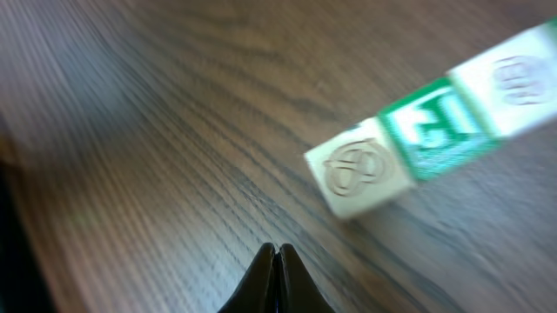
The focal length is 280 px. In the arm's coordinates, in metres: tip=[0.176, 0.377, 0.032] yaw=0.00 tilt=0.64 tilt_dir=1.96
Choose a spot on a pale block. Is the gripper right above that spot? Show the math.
Pale block: pixel (506, 78)
Spot straight below the gripper: (300, 241)
Gap right in the image: about 0.077 m
Gap up in the image: about 0.060 m
Image right, in the arm's axes = (cos(yaw), sin(yaw)) = (cos(0.00), sin(0.00)) = (1.000, 0.000)
Image up, in the arm's axes = (-sin(yaw), cos(yaw)) = (0.000, 1.000)
Move = gap right * image right + gap up * image up = 0.077 * (1.000, 0.000) + 0.060 * (0.000, 1.000) = (0.077, 0.060) m
Goal = tip + move = (0.176, 0.377) + (0.077, 0.060) = (0.253, 0.437) m
Length of the move = sqrt(0.077^2 + 0.060^2) = 0.098 m
Lined up (within 0.02 m)? 0.098 >= 0.02, so no
